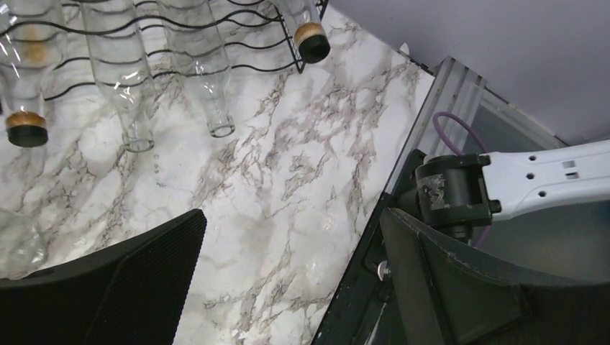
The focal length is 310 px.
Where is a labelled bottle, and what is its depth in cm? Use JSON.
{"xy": [308, 48], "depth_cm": 27.8}
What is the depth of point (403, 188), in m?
0.45
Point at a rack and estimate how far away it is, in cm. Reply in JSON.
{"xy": [270, 21], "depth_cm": 47.9}
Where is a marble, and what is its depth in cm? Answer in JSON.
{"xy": [283, 181], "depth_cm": 40.9}
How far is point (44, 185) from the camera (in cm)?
33.4
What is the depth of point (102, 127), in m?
0.37
